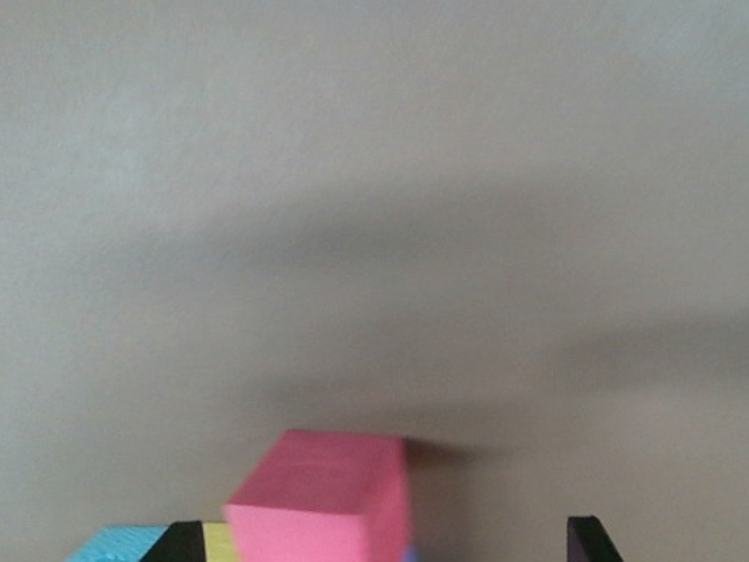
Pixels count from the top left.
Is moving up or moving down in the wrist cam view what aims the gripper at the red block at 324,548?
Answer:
Down
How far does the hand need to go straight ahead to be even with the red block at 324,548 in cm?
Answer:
Approx. 7.0 cm
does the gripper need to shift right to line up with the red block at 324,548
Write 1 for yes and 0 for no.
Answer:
0
